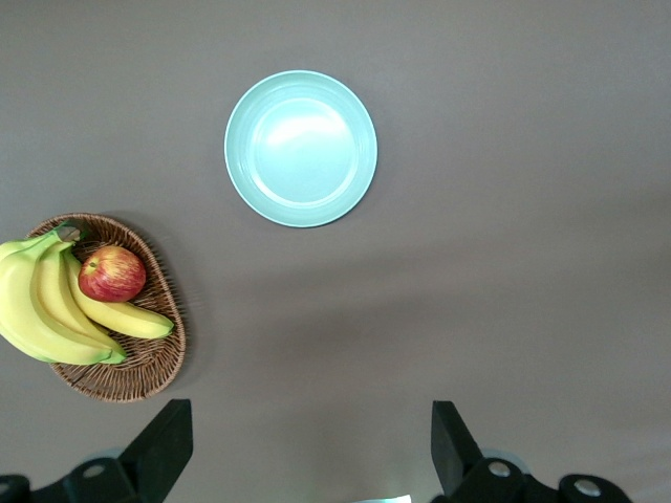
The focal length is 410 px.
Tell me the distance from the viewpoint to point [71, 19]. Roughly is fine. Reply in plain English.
Maybe 514 mm.
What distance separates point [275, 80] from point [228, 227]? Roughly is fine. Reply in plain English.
205 mm or so.
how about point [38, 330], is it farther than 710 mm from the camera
No.
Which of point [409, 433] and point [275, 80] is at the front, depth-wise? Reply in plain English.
The nearer one is point [275, 80].
